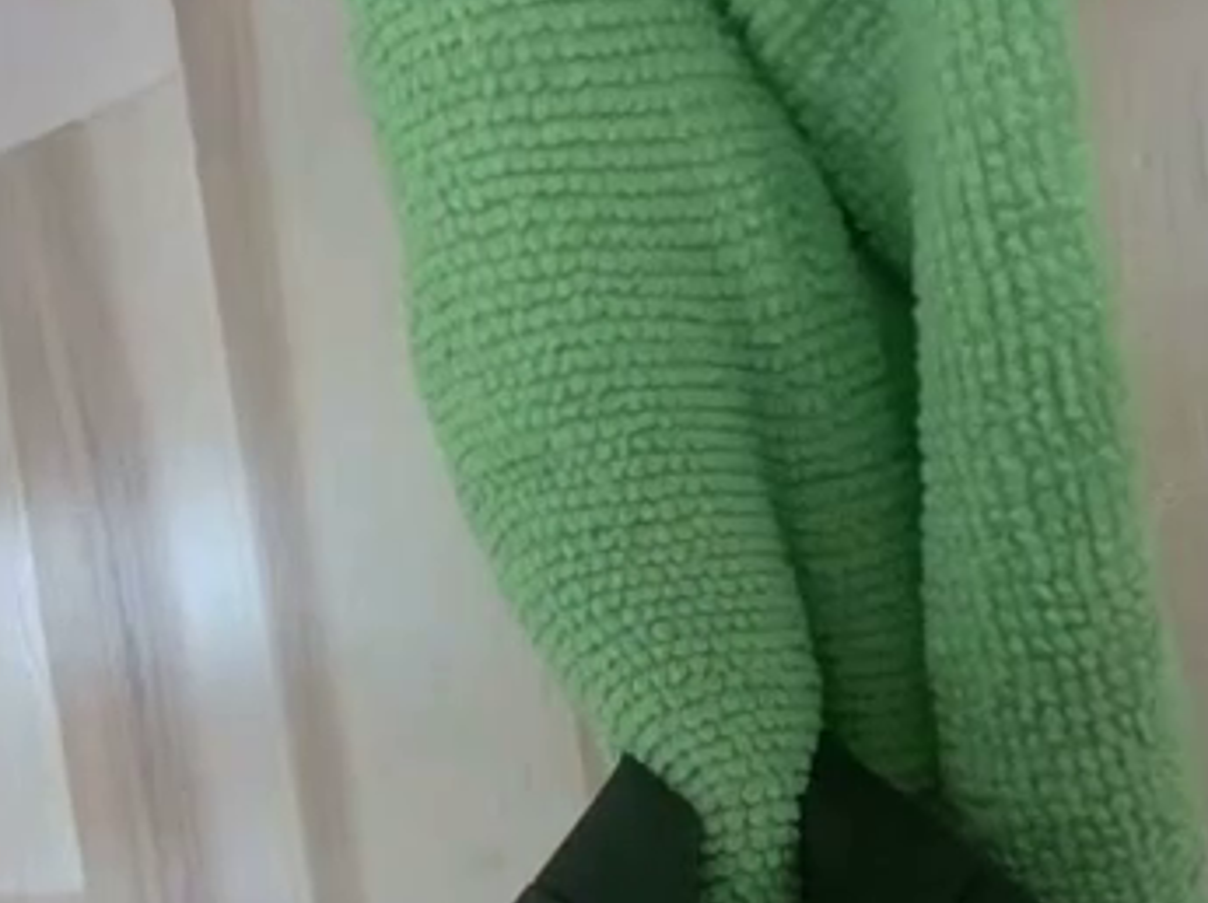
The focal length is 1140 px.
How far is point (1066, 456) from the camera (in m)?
0.089
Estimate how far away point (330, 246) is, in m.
0.142
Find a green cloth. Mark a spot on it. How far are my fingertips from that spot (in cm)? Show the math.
Where the fingertips would meet: pixel (711, 779), depth ~ 10.9 cm
Green cloth: pixel (772, 376), depth ~ 10.0 cm
Forward = object depth - fingertip depth = 10.0 - 10.9 = -0.9 cm
Right of the fingertips ~ 0.4 cm
Down from the fingertips ~ -3.7 cm
Distance = sqrt(forward**2 + right**2 + down**2) = sqrt((-0.9)**2 + 0.4**2 + (-3.7)**2) = 3.8 cm
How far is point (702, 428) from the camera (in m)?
0.098
